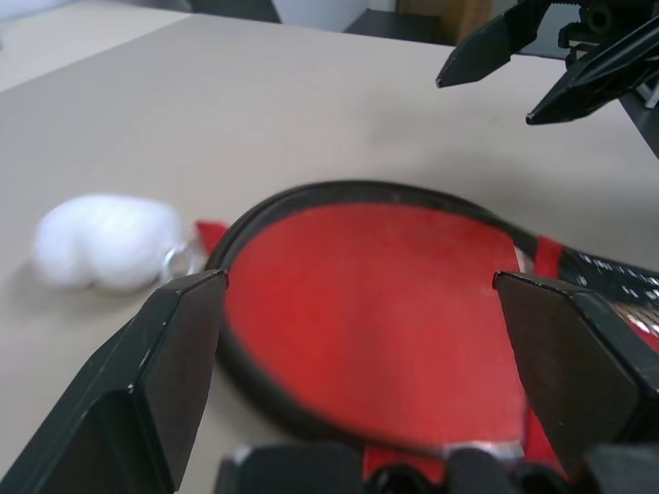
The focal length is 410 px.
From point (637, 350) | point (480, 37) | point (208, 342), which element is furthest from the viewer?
point (480, 37)

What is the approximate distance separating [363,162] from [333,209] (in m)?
0.077

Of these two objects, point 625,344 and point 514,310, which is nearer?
point 625,344

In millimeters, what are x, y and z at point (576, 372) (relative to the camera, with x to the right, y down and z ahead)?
(44, 21, 69)

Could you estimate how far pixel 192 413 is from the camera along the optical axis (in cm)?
7.3

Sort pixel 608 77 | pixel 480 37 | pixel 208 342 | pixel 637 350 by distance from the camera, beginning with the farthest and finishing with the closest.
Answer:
1. pixel 480 37
2. pixel 608 77
3. pixel 208 342
4. pixel 637 350

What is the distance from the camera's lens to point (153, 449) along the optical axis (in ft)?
0.202

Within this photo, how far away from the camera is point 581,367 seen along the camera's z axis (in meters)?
0.068

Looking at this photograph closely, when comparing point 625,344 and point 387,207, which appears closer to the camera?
point 625,344

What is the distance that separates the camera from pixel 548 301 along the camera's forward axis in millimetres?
79

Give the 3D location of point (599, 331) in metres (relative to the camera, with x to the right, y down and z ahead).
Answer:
(0.046, 0.013, 0.066)

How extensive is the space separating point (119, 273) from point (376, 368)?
12.3cm

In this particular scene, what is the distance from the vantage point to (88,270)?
0.612 feet

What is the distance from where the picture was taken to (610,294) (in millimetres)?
197

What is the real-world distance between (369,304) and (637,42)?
0.149 m

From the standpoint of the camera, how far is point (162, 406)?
0.207 ft

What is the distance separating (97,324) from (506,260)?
0.207m

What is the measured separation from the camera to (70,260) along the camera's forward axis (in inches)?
7.18

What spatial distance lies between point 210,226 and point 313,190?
0.064 meters

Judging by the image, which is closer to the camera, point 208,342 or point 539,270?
point 208,342

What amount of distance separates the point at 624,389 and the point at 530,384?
2.6cm

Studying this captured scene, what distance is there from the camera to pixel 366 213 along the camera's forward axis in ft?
0.791

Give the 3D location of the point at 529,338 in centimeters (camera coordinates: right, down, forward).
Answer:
(4.4, 1.8, 8.6)
